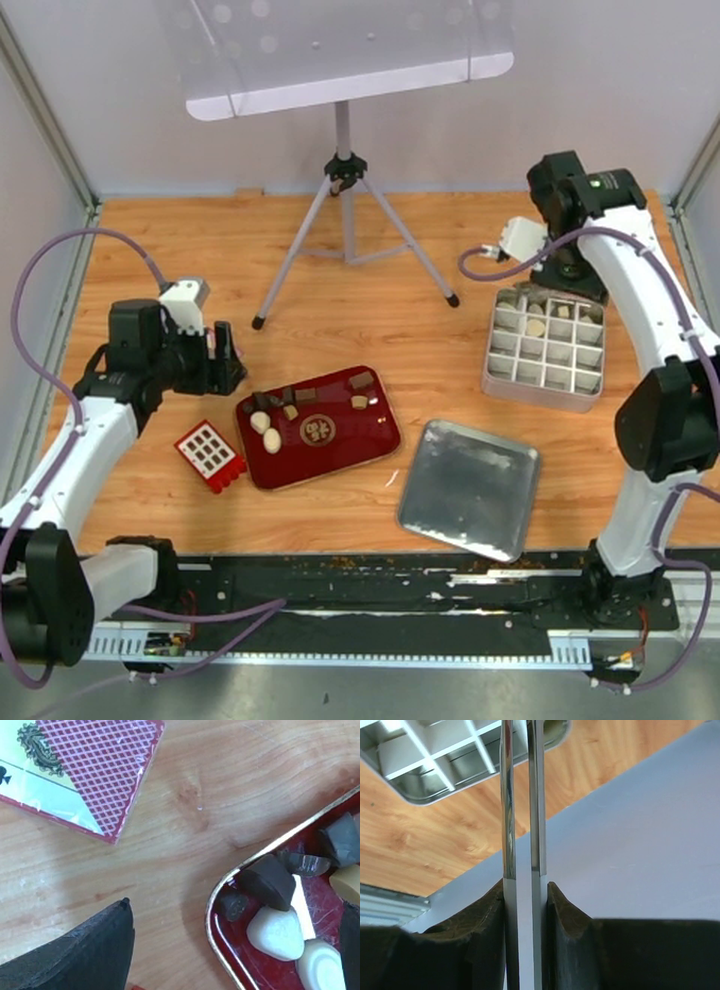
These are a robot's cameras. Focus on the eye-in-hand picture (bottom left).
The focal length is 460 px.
* **distance from camera to the spot at (157, 781) (mm):** 245
* **range to the spot at (174, 842) (mm):** 247
* **depth reading for the playing card located at (47, 737) (mm):** 218
* **the spot at (214, 734) camera range (mm):** 248
* **the spot at (321, 867) depth from viewpoint (mm):** 242
* **distance from the playing card located at (47, 737) to the spot at (167, 724) (mm):** 62
* **viewer distance to the spot at (167, 724) (mm):** 245
